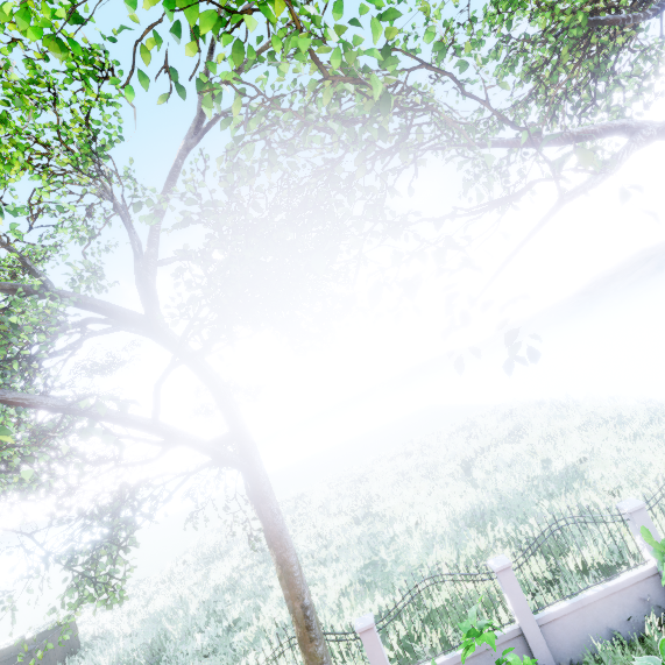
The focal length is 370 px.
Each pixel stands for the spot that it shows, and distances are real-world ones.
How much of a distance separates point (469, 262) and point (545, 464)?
71.3 ft

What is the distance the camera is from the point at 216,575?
23009 mm

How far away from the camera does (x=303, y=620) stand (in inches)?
278

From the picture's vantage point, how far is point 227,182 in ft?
13.2

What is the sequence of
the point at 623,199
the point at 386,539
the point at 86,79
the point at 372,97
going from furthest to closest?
the point at 386,539 → the point at 86,79 → the point at 372,97 → the point at 623,199

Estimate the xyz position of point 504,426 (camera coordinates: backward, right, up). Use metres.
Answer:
(-28.92, 13.45, -7.41)

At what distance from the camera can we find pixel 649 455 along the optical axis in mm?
14444

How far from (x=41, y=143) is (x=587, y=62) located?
1046 centimetres

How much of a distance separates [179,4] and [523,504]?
58.4 ft

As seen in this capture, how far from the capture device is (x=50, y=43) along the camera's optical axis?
10.3 ft

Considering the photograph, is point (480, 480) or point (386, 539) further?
point (480, 480)

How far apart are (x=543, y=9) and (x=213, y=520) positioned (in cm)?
5442

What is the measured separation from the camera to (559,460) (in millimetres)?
18766

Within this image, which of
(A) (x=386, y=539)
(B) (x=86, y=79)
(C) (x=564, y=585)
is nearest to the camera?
(B) (x=86, y=79)

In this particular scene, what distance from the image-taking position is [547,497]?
15.4m

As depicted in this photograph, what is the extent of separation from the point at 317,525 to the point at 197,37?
82.7ft

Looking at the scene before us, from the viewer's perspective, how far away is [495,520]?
599 inches

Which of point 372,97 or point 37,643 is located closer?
point 372,97

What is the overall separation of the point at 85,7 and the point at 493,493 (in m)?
22.4

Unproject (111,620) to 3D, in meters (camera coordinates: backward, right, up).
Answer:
(-23.31, -14.02, -18.27)

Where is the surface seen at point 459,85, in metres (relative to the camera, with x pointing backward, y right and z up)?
(-4.09, 1.38, 2.67)

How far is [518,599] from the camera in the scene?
802 centimetres

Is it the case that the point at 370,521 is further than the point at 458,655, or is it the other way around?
the point at 370,521
